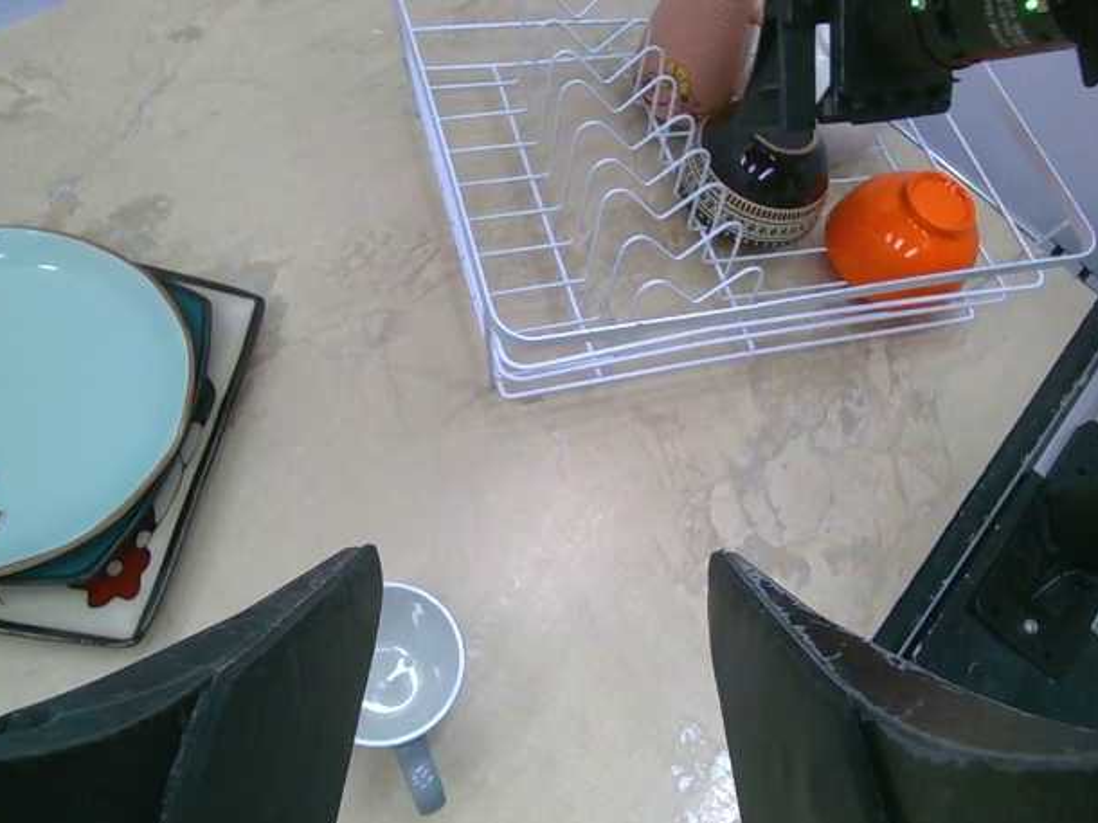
Length of the orange bowl in m? Digits only. 0.104
i wonder if the orange bowl is wider than 0.09 metres
Reply YES or NO. NO.
The orange bowl near (902, 226) and the square flower-patterned plate near (101, 611): distance in m? Digits only. 0.527
Which lies at a shorter distance from the camera: the square flower-patterned plate near (101, 611) or the dish rack? square flower-patterned plate
